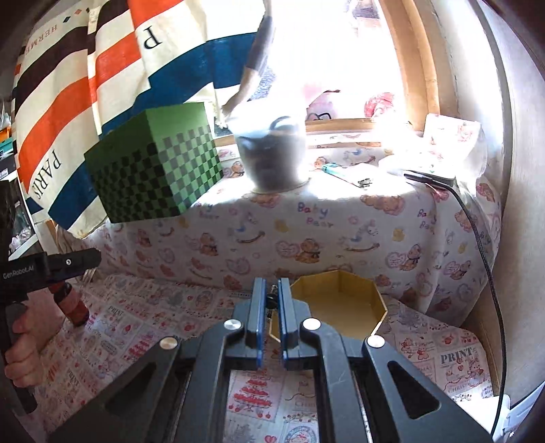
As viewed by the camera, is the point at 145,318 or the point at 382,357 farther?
the point at 145,318

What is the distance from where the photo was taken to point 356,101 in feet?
1.072

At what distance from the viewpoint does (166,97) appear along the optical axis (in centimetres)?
21.0

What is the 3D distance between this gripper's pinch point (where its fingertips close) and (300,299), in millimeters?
151

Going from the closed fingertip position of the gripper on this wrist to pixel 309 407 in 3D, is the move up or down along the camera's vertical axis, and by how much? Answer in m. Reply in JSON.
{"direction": "down", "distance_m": 0.129}

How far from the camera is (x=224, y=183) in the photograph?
293 mm

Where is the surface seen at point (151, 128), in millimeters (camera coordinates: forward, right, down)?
(176, -127, -107)

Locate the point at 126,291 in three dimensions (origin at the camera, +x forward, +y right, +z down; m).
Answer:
(0.332, -0.292, 0.125)

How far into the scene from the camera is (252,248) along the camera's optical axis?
25.9cm

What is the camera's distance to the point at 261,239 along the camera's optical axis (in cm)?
24.9

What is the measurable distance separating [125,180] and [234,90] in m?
0.178

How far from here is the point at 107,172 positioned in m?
0.219

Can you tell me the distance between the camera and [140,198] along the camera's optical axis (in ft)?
0.756

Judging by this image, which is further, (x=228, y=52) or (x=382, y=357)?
(x=228, y=52)

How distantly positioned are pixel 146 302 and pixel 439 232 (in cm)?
43.1

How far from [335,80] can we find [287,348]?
16.42 inches

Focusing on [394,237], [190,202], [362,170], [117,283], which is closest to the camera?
[394,237]

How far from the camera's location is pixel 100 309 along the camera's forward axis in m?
0.286

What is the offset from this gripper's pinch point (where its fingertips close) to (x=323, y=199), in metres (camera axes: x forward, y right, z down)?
(0.073, 0.051, -0.067)

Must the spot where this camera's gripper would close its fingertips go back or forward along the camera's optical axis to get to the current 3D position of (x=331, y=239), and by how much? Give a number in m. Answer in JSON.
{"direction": "forward", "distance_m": 0.093}

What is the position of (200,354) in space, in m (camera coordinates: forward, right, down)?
(0.060, -0.025, 0.043)

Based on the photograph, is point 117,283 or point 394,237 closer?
point 394,237

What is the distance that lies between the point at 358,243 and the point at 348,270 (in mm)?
48

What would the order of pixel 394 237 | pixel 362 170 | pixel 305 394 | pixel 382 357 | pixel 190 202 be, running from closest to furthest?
1. pixel 382 357
2. pixel 305 394
3. pixel 394 237
4. pixel 362 170
5. pixel 190 202

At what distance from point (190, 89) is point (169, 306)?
0.326 meters

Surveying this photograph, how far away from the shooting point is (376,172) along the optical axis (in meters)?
0.214
